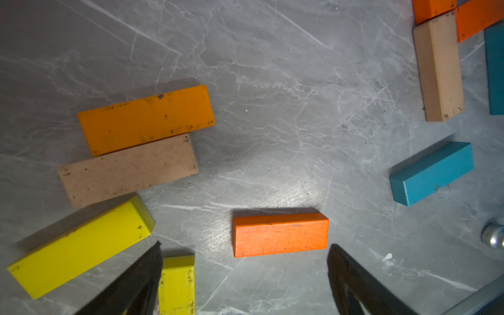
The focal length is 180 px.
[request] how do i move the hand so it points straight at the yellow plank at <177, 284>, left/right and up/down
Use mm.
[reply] left by 56, then down by 63
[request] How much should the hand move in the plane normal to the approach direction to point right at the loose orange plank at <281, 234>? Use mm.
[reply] right by 30, then down by 40
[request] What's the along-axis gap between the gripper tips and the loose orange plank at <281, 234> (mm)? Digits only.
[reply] 46
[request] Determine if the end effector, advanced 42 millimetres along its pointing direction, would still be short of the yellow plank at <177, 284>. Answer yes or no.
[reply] no
